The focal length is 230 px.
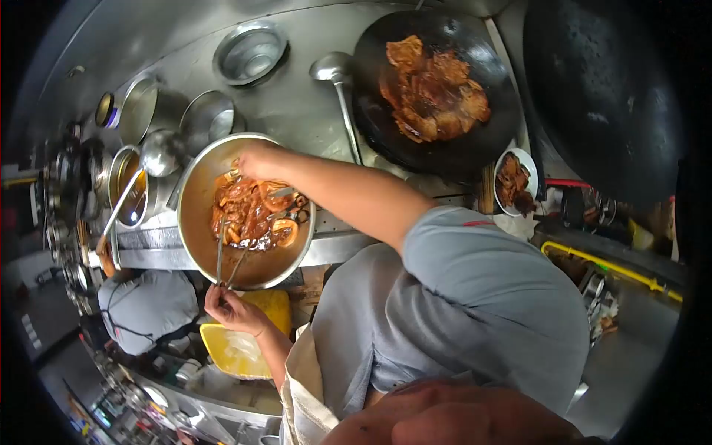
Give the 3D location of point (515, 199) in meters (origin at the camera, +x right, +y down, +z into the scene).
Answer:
(0.579, -0.041, 0.620)

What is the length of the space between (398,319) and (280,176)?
0.838 feet

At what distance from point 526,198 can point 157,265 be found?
4.493ft

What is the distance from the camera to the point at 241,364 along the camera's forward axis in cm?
94.2

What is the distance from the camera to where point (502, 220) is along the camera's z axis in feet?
2.910

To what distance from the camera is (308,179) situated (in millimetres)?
327

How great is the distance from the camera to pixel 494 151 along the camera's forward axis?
56.9 cm

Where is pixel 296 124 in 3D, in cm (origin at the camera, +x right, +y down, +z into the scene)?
(-14.0, -24.7, 60.3)

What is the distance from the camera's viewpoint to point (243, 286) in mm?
458

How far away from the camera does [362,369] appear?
194 millimetres

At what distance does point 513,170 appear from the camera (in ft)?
1.925

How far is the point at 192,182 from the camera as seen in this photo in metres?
0.478

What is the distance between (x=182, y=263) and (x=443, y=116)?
3.013ft

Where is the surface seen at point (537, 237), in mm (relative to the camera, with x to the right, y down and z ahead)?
(1510, 207, 1322)

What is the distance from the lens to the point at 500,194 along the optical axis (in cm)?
59.8
